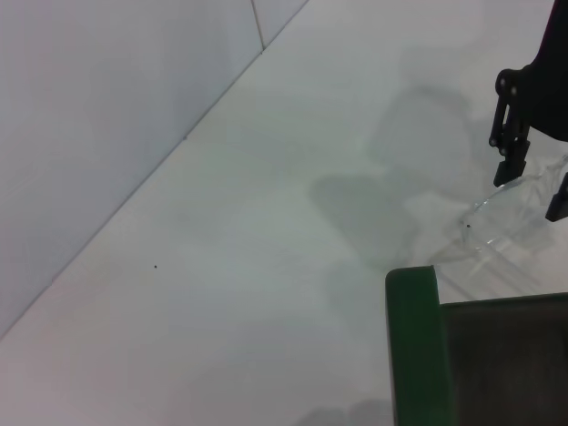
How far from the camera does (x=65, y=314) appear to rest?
1.364 feet

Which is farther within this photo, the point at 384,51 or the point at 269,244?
the point at 384,51

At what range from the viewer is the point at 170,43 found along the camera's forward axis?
45.7 centimetres

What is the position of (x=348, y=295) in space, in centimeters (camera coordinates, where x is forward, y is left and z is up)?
(38.3, -4.4, -5.7)

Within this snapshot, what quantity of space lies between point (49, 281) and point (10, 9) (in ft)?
0.670

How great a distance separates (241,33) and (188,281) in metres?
0.256

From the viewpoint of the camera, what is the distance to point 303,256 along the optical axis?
41.1cm

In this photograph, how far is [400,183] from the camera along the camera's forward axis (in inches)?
17.24

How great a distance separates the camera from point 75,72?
38.7 cm

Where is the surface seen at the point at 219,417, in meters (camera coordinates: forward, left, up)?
(0.345, 0.040, -0.127)

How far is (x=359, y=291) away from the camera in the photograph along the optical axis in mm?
384

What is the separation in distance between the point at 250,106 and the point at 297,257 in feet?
0.609

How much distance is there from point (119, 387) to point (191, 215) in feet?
0.483

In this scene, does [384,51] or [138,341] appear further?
[384,51]

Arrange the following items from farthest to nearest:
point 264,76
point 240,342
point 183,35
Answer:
point 264,76 → point 183,35 → point 240,342

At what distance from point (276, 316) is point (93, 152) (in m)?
0.189

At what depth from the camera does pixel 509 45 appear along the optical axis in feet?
1.709

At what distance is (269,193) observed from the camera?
45.7 centimetres

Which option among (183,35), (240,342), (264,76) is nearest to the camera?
(240,342)

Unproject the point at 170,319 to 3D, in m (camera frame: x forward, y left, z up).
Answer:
(0.396, 0.081, -0.076)

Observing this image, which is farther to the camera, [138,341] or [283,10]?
[283,10]

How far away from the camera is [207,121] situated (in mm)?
528

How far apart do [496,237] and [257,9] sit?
1.036 ft
